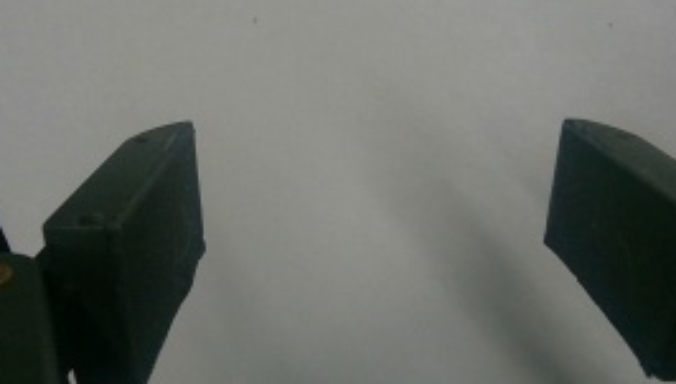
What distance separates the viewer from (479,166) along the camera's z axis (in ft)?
0.50

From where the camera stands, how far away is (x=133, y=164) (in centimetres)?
8.7

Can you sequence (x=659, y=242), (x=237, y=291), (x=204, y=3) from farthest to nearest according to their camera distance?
(x=204, y=3)
(x=237, y=291)
(x=659, y=242)

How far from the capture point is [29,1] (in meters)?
0.22

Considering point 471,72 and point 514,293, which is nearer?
point 514,293

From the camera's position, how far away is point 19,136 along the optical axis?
201 mm

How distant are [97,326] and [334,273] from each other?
0.09 m

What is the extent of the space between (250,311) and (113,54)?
112 millimetres

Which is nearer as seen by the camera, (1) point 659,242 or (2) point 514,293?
(1) point 659,242

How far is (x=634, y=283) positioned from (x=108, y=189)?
0.08 m

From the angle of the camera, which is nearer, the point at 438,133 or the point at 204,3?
the point at 438,133

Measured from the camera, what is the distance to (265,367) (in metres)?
0.15

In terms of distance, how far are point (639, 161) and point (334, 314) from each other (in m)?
0.09

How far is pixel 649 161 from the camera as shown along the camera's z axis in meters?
0.09

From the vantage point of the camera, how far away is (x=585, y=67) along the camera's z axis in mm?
152

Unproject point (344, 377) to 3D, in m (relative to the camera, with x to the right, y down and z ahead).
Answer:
(0.002, 0.048, 0.145)

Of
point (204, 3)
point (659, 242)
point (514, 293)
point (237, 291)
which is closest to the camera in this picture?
point (659, 242)

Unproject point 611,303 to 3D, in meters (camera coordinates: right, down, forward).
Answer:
(0.045, 0.018, 0.091)

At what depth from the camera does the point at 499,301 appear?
0.14m

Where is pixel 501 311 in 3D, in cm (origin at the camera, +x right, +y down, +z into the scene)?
(4.1, 3.0, 13.9)

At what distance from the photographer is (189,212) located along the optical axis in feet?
0.32

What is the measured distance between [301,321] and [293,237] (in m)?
0.02
